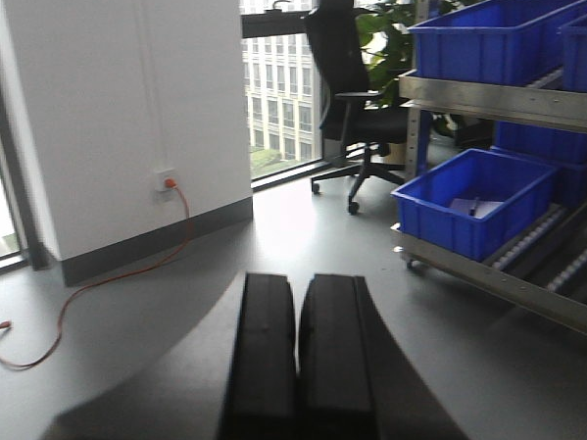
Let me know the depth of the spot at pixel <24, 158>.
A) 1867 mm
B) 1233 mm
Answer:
A
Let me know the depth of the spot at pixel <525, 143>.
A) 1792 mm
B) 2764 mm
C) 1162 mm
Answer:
A
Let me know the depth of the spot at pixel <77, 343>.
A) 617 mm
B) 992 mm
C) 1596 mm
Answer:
C
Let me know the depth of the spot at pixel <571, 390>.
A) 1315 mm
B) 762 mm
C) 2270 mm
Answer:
A
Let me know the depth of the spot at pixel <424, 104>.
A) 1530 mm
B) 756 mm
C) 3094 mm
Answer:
A
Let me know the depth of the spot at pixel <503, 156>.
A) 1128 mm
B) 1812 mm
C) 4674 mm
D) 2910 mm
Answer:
B
